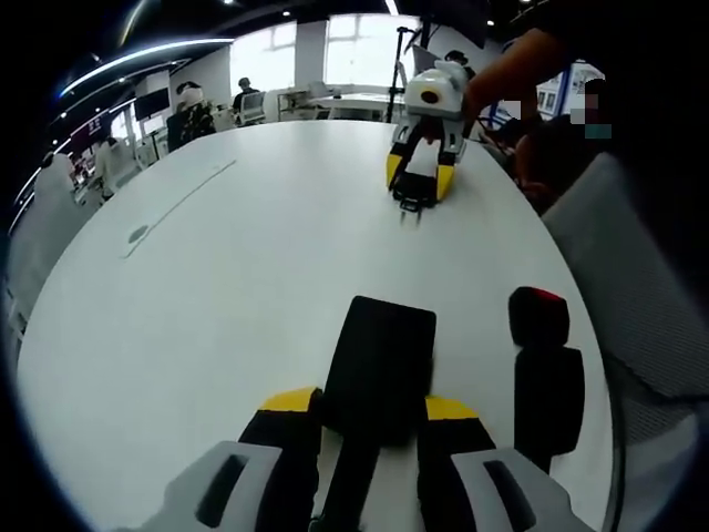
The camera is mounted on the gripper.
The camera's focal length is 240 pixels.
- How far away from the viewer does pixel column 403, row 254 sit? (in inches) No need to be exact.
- 8 inches
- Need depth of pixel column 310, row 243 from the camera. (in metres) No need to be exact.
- 0.21 metres
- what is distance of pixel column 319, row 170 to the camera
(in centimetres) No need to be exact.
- 33 centimetres
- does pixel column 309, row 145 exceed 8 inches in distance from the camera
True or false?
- true
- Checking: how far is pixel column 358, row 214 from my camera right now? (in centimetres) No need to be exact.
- 25 centimetres
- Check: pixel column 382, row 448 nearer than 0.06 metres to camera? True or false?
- false
